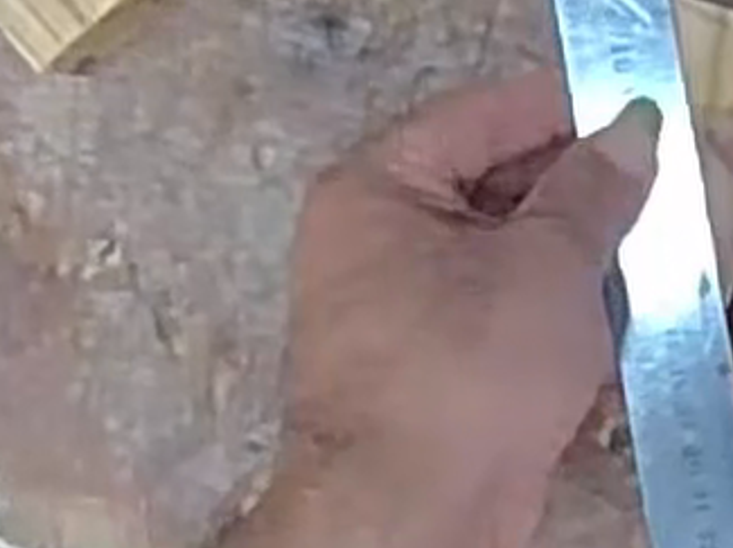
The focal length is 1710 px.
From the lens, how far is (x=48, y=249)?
18.81 inches

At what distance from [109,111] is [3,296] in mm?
59

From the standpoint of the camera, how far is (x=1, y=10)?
435mm

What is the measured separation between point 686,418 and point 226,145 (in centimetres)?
14.6

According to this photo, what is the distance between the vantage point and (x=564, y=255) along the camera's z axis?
0.366 m

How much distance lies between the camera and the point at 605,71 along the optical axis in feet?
1.347

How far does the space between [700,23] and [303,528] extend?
165mm

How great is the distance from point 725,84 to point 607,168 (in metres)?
0.036

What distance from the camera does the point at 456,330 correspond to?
0.339 meters

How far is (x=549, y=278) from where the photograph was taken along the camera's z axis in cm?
36.0

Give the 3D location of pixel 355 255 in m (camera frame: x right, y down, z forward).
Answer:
(-0.002, -0.004, 0.359)

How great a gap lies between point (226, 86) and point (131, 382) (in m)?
0.084

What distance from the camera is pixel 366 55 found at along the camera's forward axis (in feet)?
1.510

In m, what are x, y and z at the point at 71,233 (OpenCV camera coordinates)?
(-0.080, -0.011, 0.476)

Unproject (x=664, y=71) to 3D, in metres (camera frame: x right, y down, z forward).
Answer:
(0.072, -0.049, 0.406)

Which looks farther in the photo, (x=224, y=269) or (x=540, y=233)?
(x=224, y=269)

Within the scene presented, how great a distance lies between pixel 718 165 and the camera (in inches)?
16.05

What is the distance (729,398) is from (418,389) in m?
0.109

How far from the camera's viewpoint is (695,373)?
0.410m
